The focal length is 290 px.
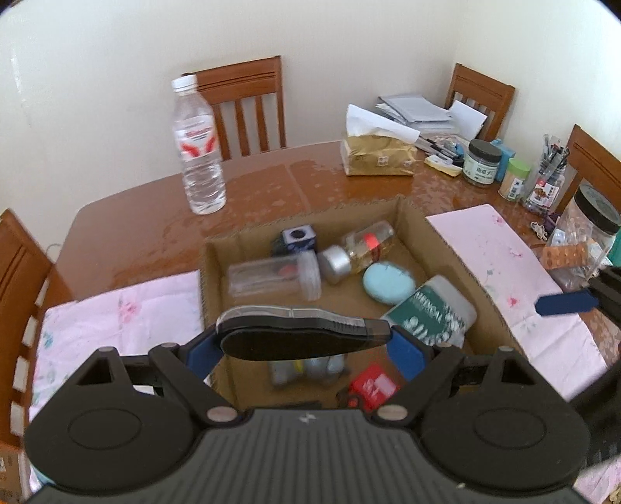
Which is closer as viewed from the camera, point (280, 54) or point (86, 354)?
point (86, 354)

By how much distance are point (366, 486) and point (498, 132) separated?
1.443 meters

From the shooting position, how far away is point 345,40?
3.199 feet

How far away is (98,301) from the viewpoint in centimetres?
32.6

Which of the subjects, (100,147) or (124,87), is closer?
(124,87)

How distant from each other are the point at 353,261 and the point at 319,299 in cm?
5.6

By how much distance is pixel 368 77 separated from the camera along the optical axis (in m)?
1.129

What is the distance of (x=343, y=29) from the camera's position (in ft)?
3.062

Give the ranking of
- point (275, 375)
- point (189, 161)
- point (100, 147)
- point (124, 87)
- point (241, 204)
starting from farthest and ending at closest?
1. point (100, 147)
2. point (124, 87)
3. point (241, 204)
4. point (189, 161)
5. point (275, 375)

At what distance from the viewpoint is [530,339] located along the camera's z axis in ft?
0.892

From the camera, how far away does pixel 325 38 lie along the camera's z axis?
0.949 metres

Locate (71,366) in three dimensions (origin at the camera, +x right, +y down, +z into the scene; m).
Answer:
(-0.301, 0.136, 0.258)

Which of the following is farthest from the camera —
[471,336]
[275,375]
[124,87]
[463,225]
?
[124,87]

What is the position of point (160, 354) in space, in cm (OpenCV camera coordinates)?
(-5.0, 3.2, 8.5)

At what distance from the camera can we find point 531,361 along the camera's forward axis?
0.829ft

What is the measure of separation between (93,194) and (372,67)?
1426mm

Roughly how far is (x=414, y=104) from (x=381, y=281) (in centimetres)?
117.0

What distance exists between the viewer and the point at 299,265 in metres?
0.287

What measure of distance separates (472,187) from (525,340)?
33.8cm

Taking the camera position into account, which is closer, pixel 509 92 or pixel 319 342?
pixel 319 342

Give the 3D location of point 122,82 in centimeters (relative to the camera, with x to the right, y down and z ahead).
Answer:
(-72.1, -69.7, 79.7)

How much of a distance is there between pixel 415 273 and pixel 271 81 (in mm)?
1003

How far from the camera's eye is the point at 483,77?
964mm
